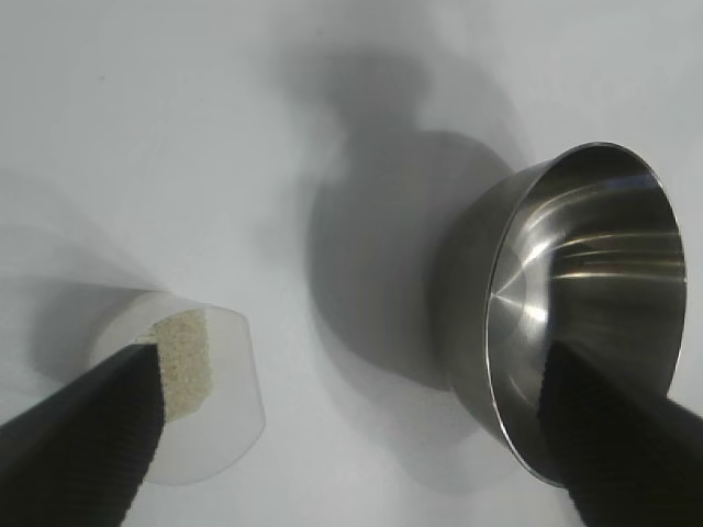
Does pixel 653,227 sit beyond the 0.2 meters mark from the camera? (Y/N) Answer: Y.
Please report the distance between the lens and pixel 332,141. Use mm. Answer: About 360 millimeters.
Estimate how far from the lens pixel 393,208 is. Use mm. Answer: I'd estimate 384 millimeters.
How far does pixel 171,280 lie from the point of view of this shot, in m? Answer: Roughly 0.307 meters from the viewpoint.
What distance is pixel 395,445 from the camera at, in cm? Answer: Close to 40.0 centimeters.
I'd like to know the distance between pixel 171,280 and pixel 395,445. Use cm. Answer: I'd say 19.8 centimeters.
